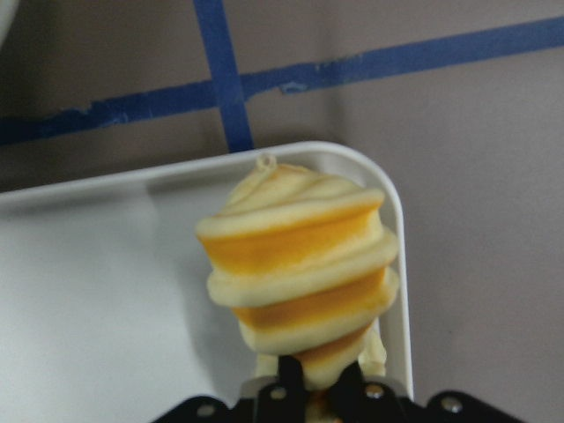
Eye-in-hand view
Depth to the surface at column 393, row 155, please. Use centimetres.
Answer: 16.0 centimetres.
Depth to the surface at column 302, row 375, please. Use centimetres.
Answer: 12.5 centimetres.
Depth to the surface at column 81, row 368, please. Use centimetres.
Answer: 20.0 centimetres.
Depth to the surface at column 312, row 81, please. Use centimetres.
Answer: 15.0 centimetres.
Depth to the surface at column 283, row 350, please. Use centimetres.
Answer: 12.1 centimetres.
